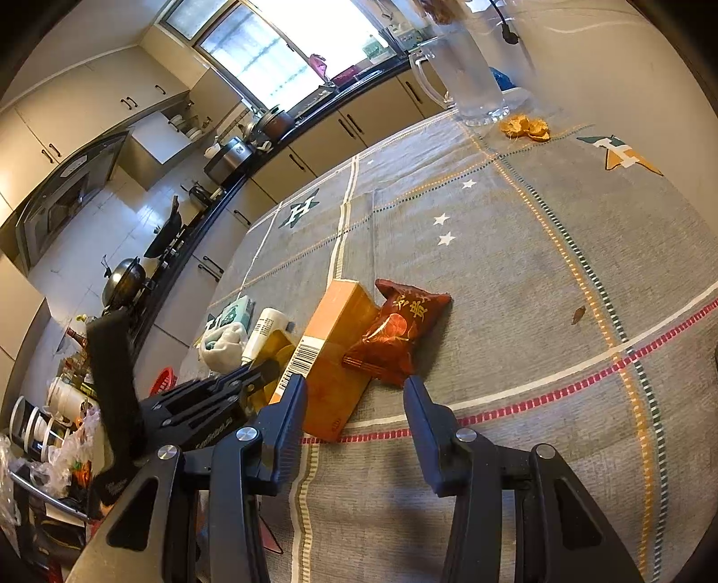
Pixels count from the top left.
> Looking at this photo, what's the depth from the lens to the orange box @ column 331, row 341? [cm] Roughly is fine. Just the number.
17
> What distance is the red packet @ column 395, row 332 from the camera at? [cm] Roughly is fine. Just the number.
16
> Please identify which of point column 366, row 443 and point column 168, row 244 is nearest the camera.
point column 366, row 443
